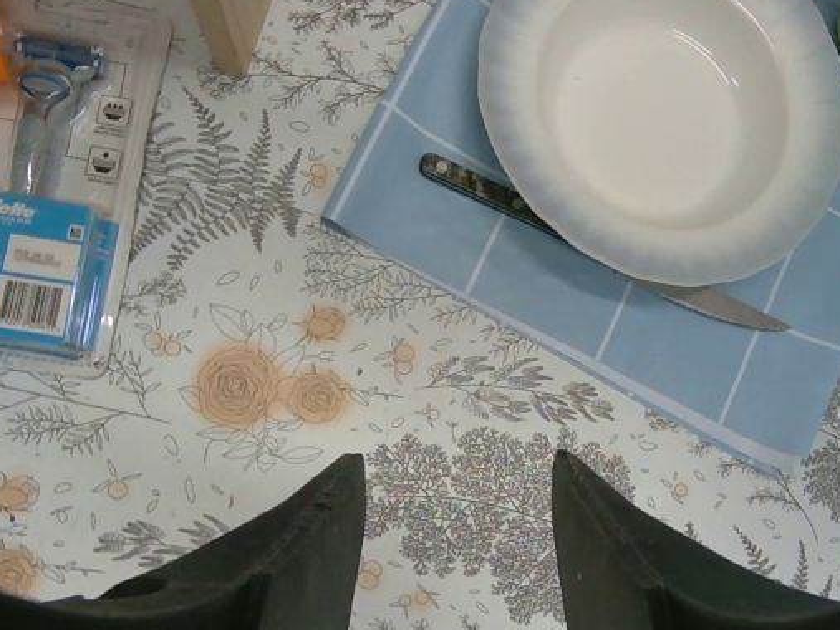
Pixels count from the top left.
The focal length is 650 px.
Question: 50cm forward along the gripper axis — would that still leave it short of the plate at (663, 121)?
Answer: No.

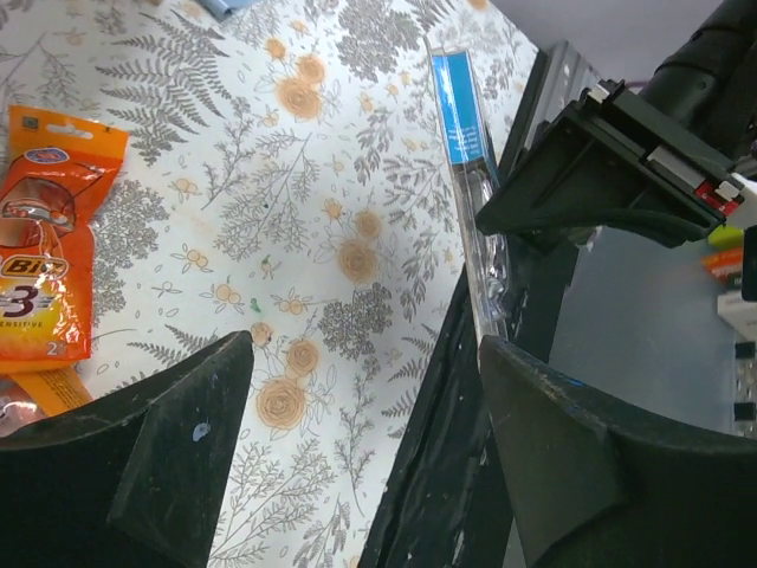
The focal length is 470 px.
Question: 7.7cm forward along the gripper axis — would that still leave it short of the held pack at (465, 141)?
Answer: Yes.

